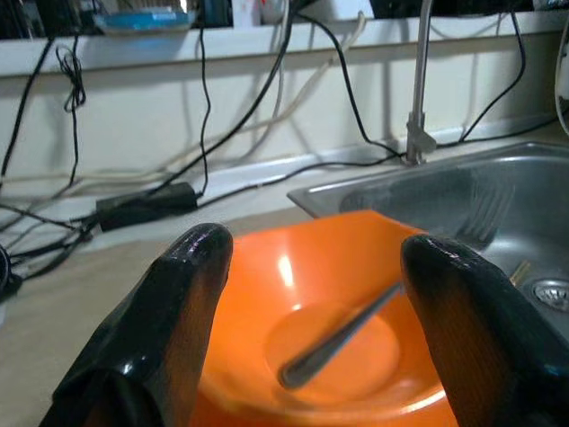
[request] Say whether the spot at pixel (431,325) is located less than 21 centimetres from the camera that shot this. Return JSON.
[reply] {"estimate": true}
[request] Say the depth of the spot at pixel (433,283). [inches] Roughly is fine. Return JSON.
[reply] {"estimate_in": 3}
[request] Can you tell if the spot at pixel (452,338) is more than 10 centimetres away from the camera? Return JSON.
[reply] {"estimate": false}
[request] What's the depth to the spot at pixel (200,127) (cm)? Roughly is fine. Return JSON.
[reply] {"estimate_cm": 57}
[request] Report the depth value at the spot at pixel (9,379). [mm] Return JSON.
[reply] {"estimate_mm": 267}
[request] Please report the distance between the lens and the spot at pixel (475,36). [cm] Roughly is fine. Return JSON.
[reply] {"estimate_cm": 67}
